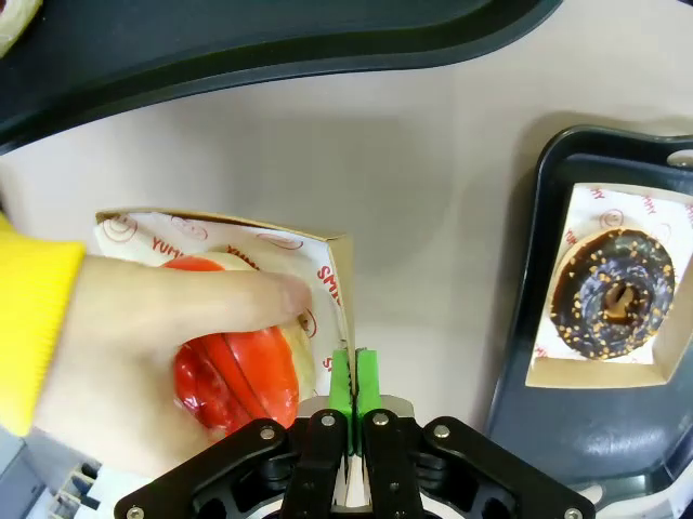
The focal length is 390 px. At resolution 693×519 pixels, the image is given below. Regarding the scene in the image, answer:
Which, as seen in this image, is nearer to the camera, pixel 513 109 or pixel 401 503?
pixel 401 503

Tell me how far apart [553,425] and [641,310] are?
0.157 metres

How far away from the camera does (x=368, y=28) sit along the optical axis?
197 millimetres

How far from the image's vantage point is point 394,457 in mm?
84

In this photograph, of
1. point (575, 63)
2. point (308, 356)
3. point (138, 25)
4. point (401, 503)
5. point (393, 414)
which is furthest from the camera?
point (138, 25)

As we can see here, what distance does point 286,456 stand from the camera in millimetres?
92

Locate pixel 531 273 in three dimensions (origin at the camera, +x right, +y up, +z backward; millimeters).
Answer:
(113, -3, -224)

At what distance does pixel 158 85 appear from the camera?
224 millimetres

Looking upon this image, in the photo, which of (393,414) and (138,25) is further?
(138,25)

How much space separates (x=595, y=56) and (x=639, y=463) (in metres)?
0.430

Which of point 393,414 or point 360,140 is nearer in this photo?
point 393,414

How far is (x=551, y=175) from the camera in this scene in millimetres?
201

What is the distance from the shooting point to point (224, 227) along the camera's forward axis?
13.7 cm

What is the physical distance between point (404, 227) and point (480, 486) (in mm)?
188

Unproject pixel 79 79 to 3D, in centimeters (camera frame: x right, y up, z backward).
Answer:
(-21.0, 14.9, -23.1)

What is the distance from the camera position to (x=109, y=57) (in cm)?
22.1

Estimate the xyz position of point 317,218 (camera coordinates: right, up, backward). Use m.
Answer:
(-0.020, 0.033, -0.257)

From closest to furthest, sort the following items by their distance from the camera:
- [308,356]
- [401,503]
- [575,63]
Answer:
[401,503] → [308,356] → [575,63]

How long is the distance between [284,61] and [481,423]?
329mm

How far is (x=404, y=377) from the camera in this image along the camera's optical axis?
30.9 cm

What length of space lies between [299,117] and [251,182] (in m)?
0.055

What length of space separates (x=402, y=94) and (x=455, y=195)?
0.229 feet

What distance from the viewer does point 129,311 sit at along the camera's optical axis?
119 millimetres
